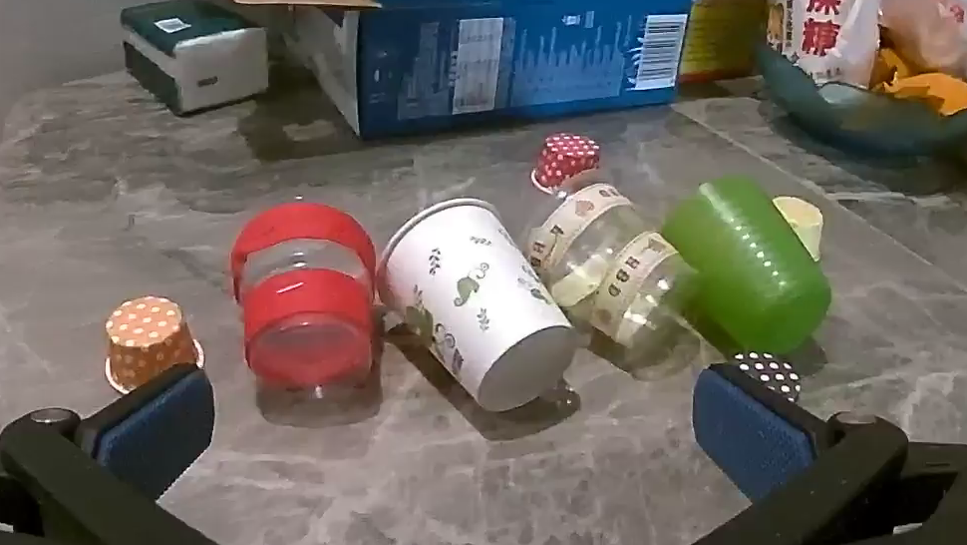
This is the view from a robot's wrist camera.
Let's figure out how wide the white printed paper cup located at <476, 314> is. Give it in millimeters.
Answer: Roughly 59 mm.
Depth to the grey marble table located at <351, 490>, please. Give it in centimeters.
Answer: Close to 28.4 cm.
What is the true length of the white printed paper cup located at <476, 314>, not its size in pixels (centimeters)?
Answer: Somewhere around 10.0 cm.
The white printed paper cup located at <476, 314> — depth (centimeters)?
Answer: 31.1 cm from the camera.
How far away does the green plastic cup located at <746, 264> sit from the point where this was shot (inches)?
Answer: 13.9 in.
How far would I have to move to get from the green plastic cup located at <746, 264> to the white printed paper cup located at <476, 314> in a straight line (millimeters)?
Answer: Around 145 mm.
